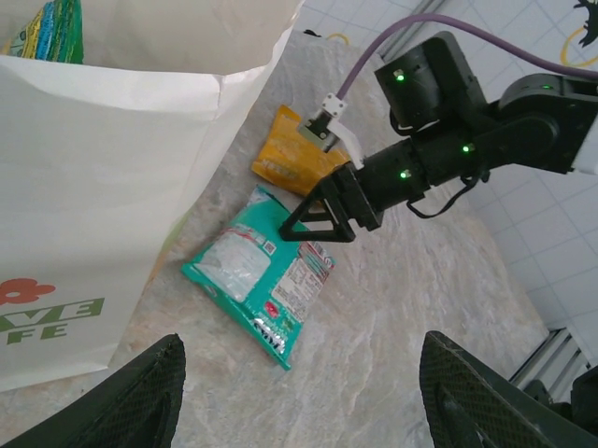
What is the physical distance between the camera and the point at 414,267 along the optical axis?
0.547 m

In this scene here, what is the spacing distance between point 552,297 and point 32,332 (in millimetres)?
854

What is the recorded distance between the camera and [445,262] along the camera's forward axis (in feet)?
1.962

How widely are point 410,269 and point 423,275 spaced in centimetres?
2.7

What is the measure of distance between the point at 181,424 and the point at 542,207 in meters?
0.751

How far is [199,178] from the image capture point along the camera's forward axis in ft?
0.434

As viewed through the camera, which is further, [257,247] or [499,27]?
[499,27]

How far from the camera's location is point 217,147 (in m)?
0.127

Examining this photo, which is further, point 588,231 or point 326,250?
point 588,231

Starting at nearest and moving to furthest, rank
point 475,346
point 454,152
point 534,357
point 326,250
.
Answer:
1. point 454,152
2. point 326,250
3. point 475,346
4. point 534,357

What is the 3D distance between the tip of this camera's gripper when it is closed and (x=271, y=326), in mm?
263

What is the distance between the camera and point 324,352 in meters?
0.392

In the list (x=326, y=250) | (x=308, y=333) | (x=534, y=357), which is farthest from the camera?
(x=534, y=357)

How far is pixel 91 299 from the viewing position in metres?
0.161

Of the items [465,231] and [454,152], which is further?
[465,231]

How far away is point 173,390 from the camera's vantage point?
0.287 ft

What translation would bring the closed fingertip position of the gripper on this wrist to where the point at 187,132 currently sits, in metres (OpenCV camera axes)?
(-0.032, -0.059, 0.007)

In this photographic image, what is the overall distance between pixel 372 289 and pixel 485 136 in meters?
0.245

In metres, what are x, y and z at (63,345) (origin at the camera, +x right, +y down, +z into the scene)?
(-0.131, 0.067, 0.202)

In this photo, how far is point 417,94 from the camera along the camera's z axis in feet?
1.008

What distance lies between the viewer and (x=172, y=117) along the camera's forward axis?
0.096 meters

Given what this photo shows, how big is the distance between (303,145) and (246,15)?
319 millimetres

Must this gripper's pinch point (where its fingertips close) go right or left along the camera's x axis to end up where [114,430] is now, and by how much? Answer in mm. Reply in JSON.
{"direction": "left", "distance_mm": 33}

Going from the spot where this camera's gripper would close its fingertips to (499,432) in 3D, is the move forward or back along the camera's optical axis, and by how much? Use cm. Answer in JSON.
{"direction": "back", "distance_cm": 3.7}

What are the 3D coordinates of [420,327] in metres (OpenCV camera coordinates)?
(0.166, 0.137, 0.493)

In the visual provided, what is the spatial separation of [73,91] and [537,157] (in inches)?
12.58

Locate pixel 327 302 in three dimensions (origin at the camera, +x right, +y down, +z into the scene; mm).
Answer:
(34, 90, 426)
